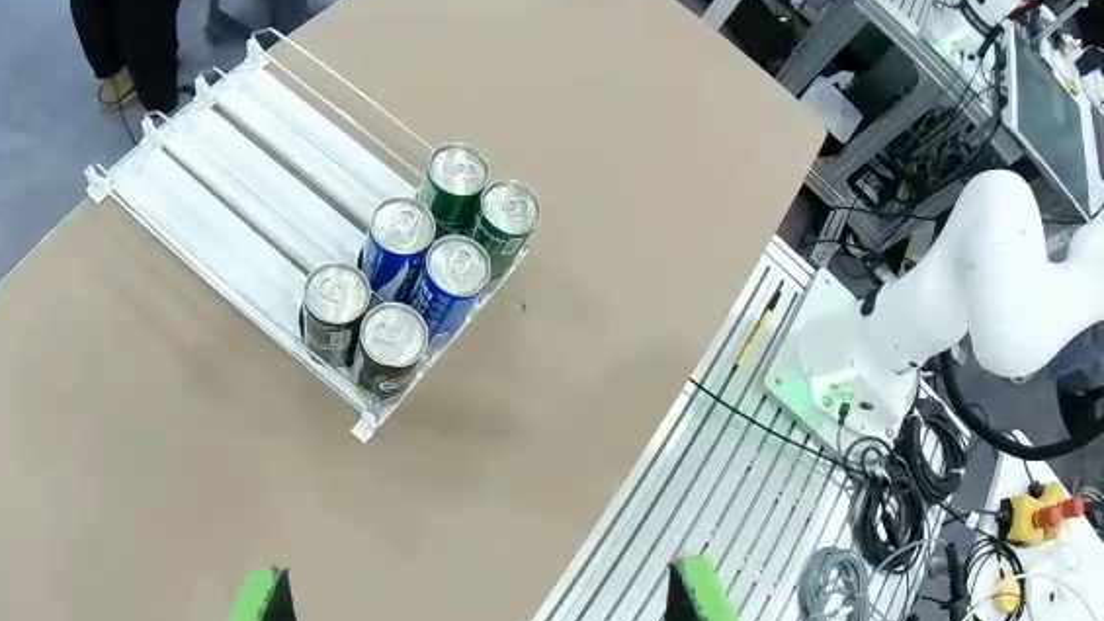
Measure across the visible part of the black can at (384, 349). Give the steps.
True size: about 4.9 cm
Opposite edges: (360, 341), (421, 361)
Size in the image = sqrt((421 - 360)^2 + (361 - 341)^2) = 64 px
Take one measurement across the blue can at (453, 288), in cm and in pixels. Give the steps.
True size: about 4.6 cm
Opposite edges: (422, 269), (473, 301)
Size in the image = sqrt((473 - 422)^2 + (301 - 269)^2) = 60 px
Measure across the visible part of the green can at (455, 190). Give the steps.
True size: about 4.8 cm
Opposite edges: (424, 181), (480, 198)
Size in the image = sqrt((480 - 424)^2 + (198 - 181)^2) = 59 px
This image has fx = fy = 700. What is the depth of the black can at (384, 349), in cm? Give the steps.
Distance from the camera = focal length * true size / size in the image = 700 * 4.9 / 64 = 53.6 cm
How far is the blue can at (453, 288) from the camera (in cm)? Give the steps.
Distance from the camera = focal length * true size / size in the image = 700 * 4.6 / 60 = 53.7 cm
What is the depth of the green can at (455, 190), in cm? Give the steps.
Distance from the camera = focal length * true size / size in the image = 700 * 4.8 / 59 = 56.9 cm
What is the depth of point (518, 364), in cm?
68.4
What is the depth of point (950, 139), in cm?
200.0
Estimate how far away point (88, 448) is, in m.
0.557
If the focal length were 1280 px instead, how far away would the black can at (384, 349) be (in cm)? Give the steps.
Distance from the camera = focal length * true size / size in the image = 1280 * 4.9 / 64 = 98.0 cm
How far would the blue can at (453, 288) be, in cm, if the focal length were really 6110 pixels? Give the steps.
Distance from the camera = focal length * true size / size in the image = 6110 * 4.6 / 60 = 468.4 cm
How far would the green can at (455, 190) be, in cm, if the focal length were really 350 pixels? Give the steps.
Distance from the camera = focal length * true size / size in the image = 350 * 4.8 / 59 = 28.5 cm
